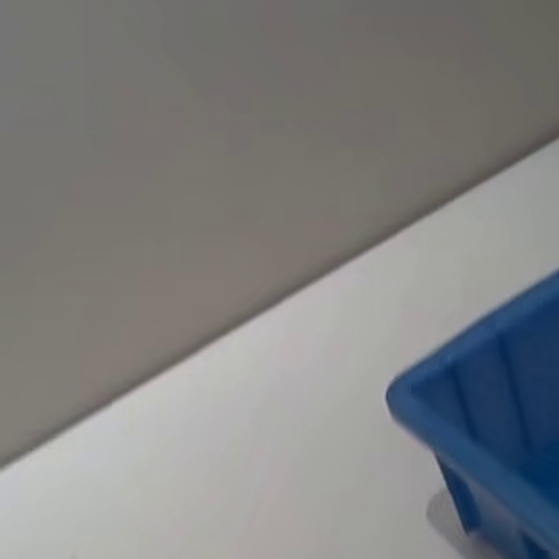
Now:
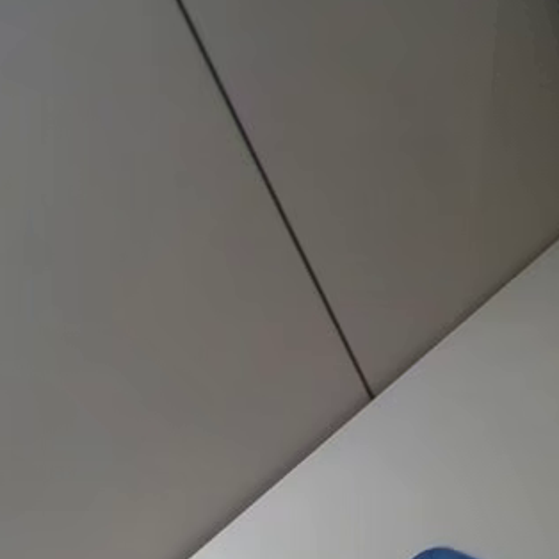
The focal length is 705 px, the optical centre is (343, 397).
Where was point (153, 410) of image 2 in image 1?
[379, 70]
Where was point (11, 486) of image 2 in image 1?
[236, 117]
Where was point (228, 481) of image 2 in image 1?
[435, 171]
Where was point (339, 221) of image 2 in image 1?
out of view
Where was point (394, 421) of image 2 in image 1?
out of view
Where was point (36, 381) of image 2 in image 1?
[274, 6]
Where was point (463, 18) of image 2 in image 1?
out of view
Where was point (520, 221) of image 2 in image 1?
out of view
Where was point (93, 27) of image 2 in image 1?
out of view
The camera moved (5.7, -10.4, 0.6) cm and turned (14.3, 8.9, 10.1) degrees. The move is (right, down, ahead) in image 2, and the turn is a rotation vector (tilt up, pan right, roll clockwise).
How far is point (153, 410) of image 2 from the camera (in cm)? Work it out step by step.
Same point in image 1: (379, 70)
Lens distortion: small
With the camera's turn undone = (379, 70) rotated by (-14.3, -8.9, -10.1) degrees = (231, 271)
Disparity in y = 271 − 410 = -139 px
Pixels from centre = 271 − 397 = -126 px
Depth = (focal length × move down − pixels from centre × move ahead) / disparity = (705 × (-10.4) − (-126) × 0.6) / (-139) = (-7332 − (-75.6)) / (-139) = -7256.4 / (-139) = 52.2 cm
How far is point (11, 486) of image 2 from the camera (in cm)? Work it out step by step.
Same point in image 1: (236, 117)
Lens distortion: small
With the camera's turn undone = (236, 117) rotated by (-14.3, -8.9, -10.1) degrees = (99, 330)
Disparity in y = 330 − 486 = -156 px
Pixels from centre = 330 − 397 = -67 px
Depth = (focal length × move down − pixels from centre × move ahead) / disparity = (705 × (-10.4) − (-67) × 0.6) / (-156) = (-7332 − (-40.2)) / (-156) = -7291.8 / (-156) = 46.7 cm
